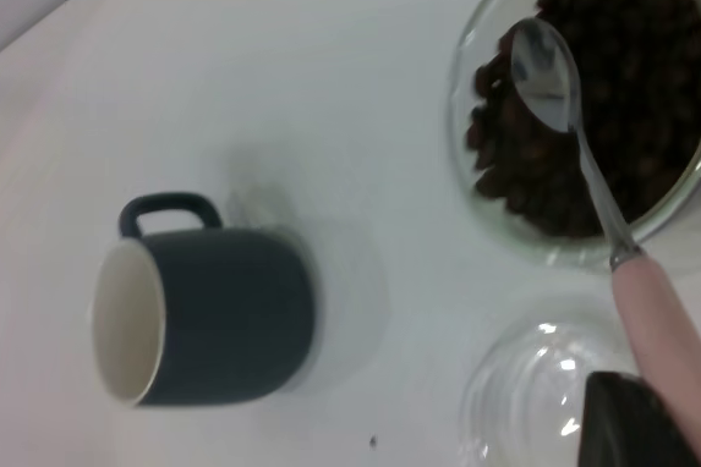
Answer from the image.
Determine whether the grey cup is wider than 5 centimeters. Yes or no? yes
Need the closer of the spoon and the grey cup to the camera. the spoon
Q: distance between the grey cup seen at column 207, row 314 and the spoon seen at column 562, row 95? about 19.9 centimeters
